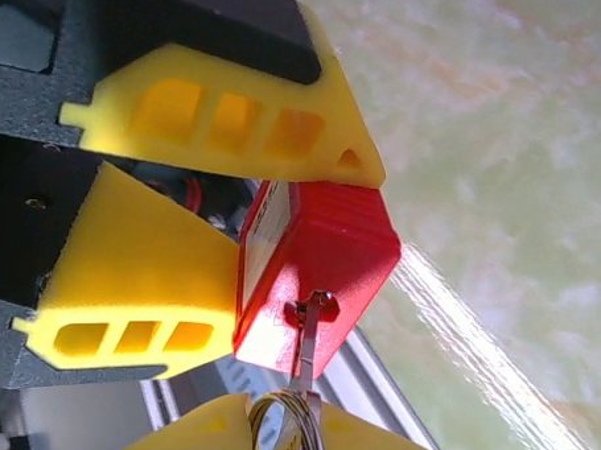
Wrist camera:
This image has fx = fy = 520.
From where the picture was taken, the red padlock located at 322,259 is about 9 cm away.
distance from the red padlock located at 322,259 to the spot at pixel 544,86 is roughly 23 cm
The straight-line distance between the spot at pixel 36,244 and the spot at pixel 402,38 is 30 cm.
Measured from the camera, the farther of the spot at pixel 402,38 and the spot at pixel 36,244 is the spot at pixel 402,38.
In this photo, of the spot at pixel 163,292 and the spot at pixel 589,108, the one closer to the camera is the spot at pixel 163,292.
